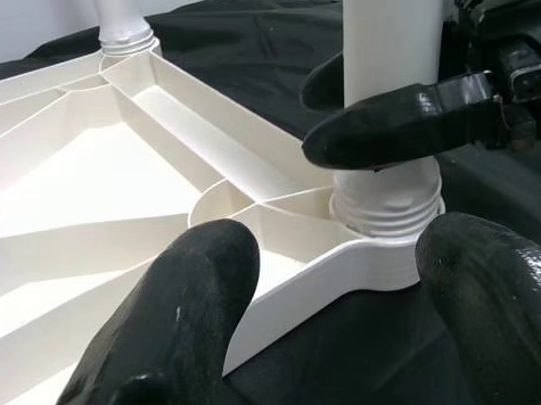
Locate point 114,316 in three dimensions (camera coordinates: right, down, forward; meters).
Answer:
(-0.021, 0.016, 0.064)

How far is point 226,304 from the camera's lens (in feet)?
0.24

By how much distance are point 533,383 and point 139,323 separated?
4.9cm

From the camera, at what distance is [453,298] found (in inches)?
2.88

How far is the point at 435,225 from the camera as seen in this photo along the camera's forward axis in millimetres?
89

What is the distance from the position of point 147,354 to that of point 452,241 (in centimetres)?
5.1

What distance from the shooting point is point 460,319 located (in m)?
0.07

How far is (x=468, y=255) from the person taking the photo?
69 millimetres

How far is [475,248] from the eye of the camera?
6.9 centimetres

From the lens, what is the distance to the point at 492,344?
0.06 m

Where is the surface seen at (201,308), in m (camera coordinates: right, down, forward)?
(-0.009, 0.014, 0.063)

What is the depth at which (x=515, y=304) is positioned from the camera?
0.190 ft

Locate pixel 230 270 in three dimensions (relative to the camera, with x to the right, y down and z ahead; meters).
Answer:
(-0.007, 0.011, 0.078)

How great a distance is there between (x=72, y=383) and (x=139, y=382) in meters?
0.01

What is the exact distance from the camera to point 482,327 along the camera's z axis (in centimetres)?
6.4

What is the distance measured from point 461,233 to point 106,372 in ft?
0.19
